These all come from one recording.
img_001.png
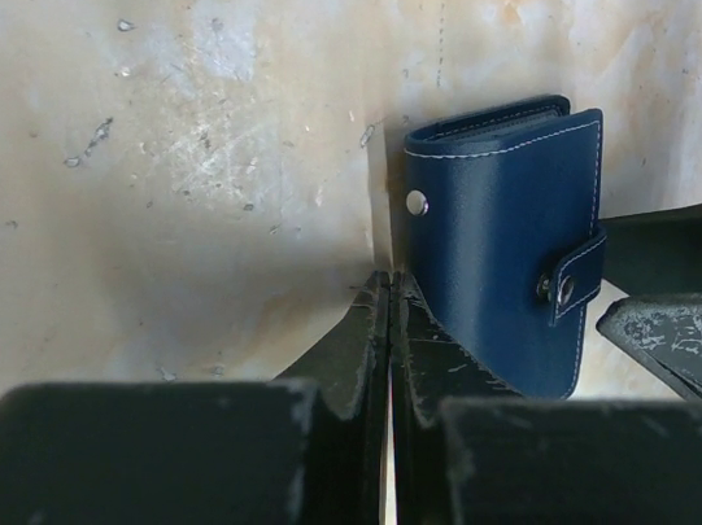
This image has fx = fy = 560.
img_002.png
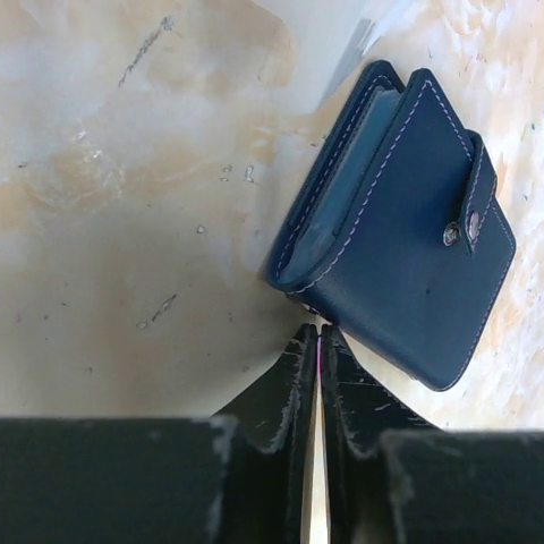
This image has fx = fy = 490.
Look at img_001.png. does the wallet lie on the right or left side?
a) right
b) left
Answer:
a
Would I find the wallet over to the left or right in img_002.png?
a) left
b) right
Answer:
b
